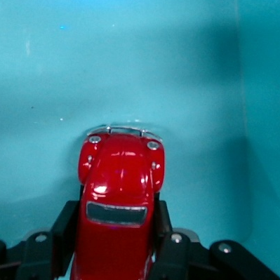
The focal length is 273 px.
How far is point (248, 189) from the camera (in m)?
0.209
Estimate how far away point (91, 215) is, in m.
0.125
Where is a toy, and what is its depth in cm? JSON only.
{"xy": [119, 208], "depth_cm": 12.6}
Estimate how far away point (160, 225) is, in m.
0.130
